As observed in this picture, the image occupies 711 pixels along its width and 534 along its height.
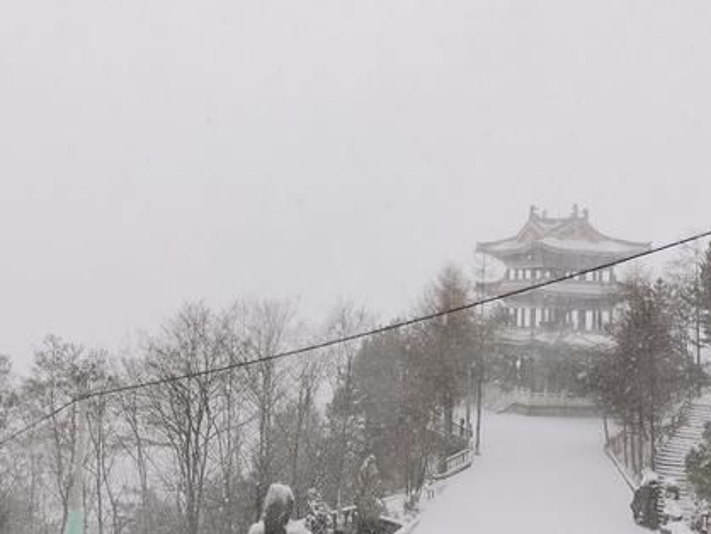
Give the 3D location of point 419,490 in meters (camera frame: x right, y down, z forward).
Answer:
(1.82, 6.43, 22.35)

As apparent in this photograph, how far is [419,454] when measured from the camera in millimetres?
24881

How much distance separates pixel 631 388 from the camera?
2743cm

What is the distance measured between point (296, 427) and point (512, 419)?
1433cm

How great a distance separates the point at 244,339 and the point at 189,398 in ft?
15.9

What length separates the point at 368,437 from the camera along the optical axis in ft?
91.4

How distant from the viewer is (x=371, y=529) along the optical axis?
18.6 metres

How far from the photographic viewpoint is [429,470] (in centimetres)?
2661

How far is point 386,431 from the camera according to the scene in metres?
27.5

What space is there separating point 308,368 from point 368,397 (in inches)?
118

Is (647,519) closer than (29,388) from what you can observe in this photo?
Yes

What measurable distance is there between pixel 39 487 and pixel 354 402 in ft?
47.5

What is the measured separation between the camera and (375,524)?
18.6 meters

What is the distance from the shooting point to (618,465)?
27.6 meters

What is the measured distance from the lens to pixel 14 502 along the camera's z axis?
29.8m

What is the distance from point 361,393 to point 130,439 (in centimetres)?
908

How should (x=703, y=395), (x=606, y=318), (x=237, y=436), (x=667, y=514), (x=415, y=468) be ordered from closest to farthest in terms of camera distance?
(x=667, y=514), (x=415, y=468), (x=237, y=436), (x=703, y=395), (x=606, y=318)

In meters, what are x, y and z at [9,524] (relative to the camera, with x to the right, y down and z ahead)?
(-11.97, 8.90, 26.32)

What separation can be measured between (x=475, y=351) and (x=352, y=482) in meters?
10.9

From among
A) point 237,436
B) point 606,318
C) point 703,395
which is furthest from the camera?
point 606,318

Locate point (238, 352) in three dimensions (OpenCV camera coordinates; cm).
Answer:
(-404, 297, 2648)

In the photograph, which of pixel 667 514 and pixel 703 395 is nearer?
pixel 667 514

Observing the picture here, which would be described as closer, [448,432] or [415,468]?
[415,468]
